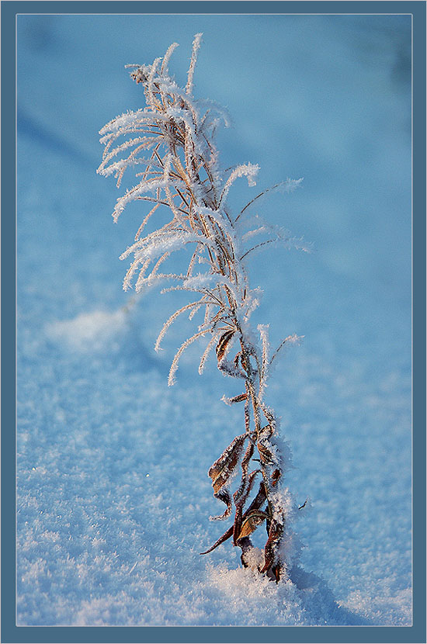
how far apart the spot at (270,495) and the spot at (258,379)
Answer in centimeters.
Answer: 7.1 centimeters
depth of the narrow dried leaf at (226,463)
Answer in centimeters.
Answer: 47.2 centimeters
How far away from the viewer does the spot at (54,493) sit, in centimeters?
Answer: 60.4 centimeters
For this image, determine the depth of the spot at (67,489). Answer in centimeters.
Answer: 61.6 centimeters
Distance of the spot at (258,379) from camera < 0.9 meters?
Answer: yes
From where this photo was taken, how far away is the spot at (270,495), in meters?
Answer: 0.469 meters
